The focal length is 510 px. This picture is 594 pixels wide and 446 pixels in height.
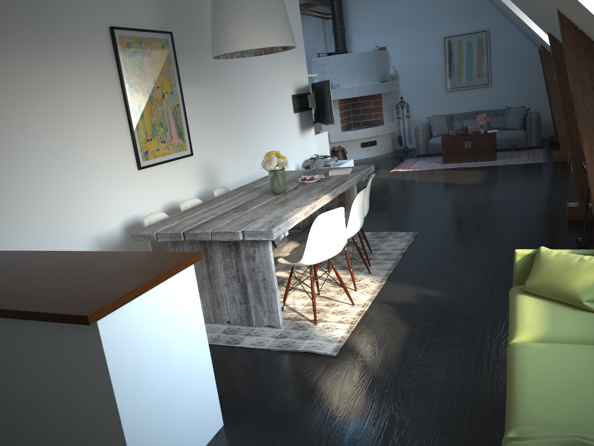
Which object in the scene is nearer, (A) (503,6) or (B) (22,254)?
(B) (22,254)

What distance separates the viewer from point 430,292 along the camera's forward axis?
12.8 ft

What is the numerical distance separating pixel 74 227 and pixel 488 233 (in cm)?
381

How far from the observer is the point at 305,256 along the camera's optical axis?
3512mm

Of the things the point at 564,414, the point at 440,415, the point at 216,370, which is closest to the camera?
the point at 564,414

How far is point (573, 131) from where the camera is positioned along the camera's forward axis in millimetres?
4981

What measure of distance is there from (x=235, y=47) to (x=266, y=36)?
253 mm

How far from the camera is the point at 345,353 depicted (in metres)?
3.18

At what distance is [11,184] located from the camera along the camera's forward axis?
339 centimetres

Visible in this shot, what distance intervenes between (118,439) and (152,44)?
3.63 metres

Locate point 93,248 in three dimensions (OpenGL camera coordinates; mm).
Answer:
(-1585, -197, -4010)

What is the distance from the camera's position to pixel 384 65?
11757mm

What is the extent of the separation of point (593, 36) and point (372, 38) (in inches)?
383

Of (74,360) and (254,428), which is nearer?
(74,360)

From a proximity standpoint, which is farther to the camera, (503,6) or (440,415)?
(503,6)

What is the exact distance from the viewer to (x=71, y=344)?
6.49 ft

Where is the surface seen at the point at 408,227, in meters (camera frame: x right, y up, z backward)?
(1.24, -0.05, -5.73)

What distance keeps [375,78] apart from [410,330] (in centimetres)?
914

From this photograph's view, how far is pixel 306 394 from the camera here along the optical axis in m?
2.80

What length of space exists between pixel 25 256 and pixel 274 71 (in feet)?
15.7

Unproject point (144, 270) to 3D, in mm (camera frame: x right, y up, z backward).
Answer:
(-672, -210, -2262)

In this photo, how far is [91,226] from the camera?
13.1 ft

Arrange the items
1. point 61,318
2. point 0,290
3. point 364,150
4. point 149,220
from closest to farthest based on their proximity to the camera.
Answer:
point 61,318, point 0,290, point 149,220, point 364,150
